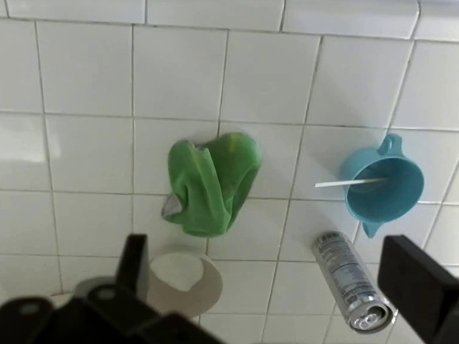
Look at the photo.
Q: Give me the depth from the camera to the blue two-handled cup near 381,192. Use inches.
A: About 23.5 in.
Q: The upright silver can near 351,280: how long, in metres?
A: About 0.155 m.
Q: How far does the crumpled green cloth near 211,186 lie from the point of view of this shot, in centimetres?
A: About 56.7 cm.
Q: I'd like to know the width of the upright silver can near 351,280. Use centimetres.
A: About 5.2 cm.
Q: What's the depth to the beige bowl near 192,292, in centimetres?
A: About 67.3 cm.
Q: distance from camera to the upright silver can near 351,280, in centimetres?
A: About 54.9 cm.
